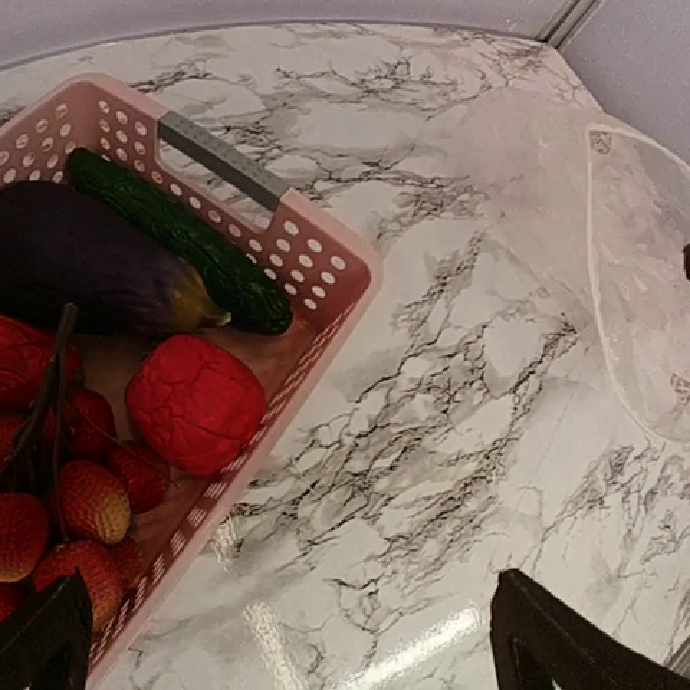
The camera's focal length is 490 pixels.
vertical distance from gripper axis to the basket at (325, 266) (tool frame) (m)? Return JSON. Positive means up. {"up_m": 0.025}
vertical distance from gripper axis to the food at (239, 286) (tool frame) (m)? Return JSON. Use signs: + is up. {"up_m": 0.013}
Left/right offset of the red knobbly ball at (134, 460) with respect to the end effector (m)? Return JSON. Positive means right. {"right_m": -0.073}
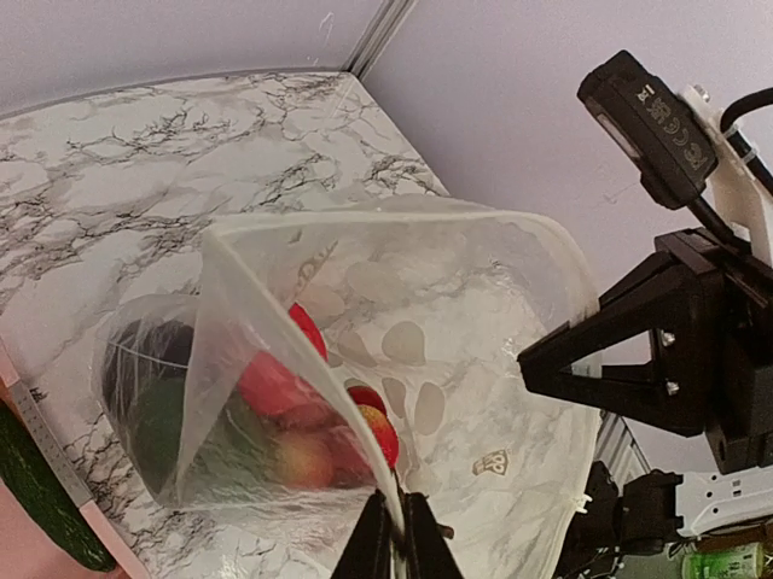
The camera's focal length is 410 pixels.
vertical distance from gripper axis to the green cucumber at (74, 537) (tool frame) (m)? Return JSON. Use signs: + is up. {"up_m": -0.116}
Left/right offset of the green cucumber at (74, 537) with respect to the end effector (m)? Return JSON. Positive means right. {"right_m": -0.197}
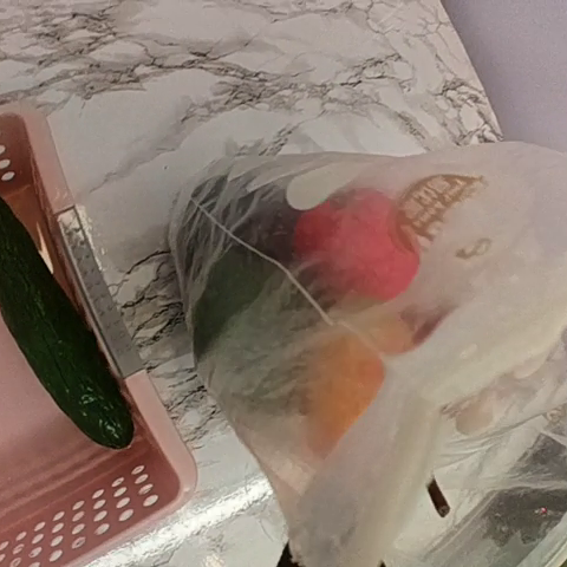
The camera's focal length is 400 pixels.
vertical distance from gripper axis to the basket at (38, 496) (tool frame) (m)? Return JSON. Positive means up. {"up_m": -0.102}
Left/right offset of the basket with respect to the end effector (m)? Return JSON. Use signs: + is right. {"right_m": -0.179}
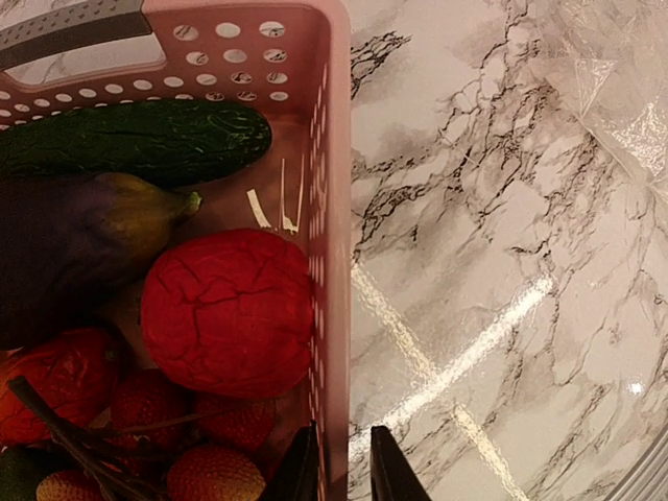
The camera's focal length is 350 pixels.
vertical distance from gripper axis to the red knobbly ball at (228, 310) (tool frame) (m)? Return JSON. Positive means up. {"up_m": 0.030}
Left/right offset of the basket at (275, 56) with respect to the end effector (m)? Return JSON. Positive means right. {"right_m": -0.025}
